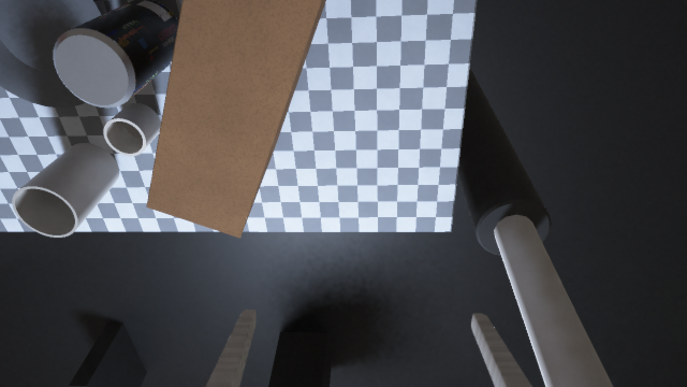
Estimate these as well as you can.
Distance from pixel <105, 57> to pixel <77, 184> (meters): 0.195
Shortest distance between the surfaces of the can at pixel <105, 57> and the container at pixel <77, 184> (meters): 0.135
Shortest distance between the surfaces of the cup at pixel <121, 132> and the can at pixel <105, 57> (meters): 0.053
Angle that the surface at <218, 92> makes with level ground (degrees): 0
